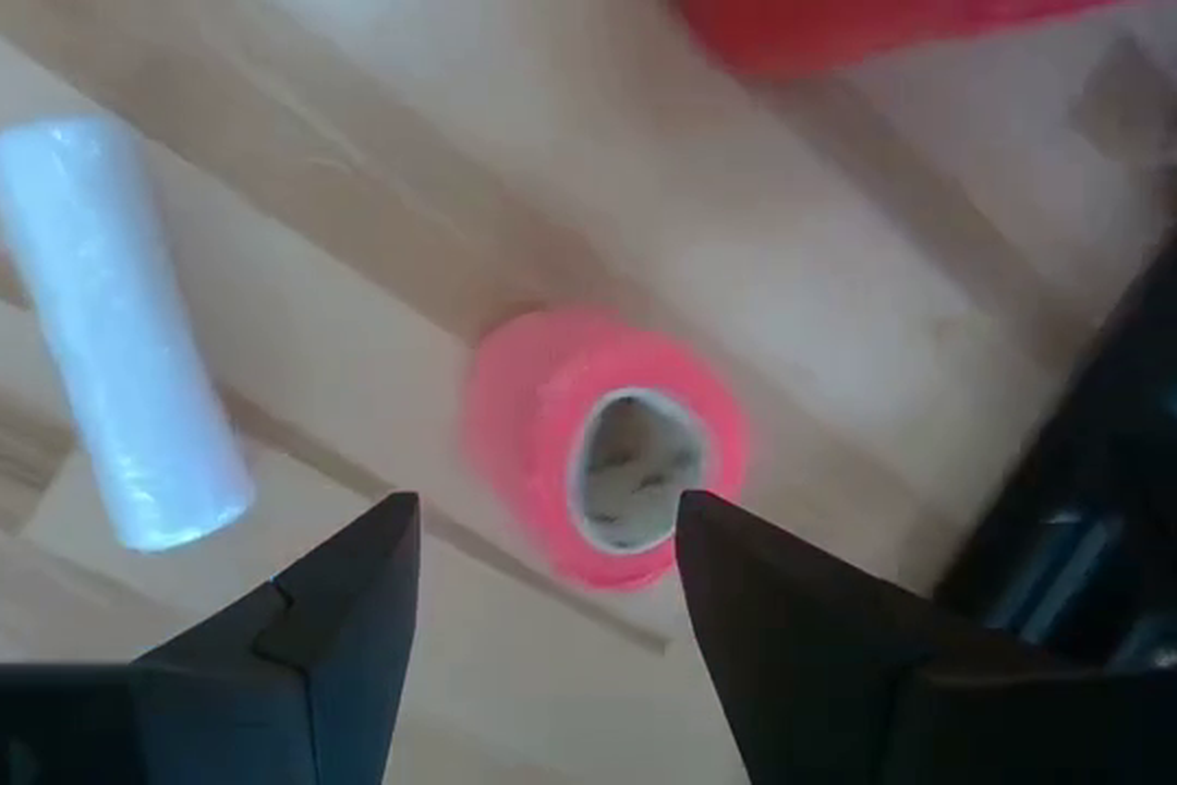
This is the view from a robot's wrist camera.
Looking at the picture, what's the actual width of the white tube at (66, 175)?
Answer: ~0.9 inches.
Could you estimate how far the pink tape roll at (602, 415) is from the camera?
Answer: ~5.0 inches.
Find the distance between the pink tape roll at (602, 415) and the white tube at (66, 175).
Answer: ~4.1 inches.
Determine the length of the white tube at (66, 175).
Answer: ~3.1 inches.
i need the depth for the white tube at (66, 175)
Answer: ~4.9 inches.
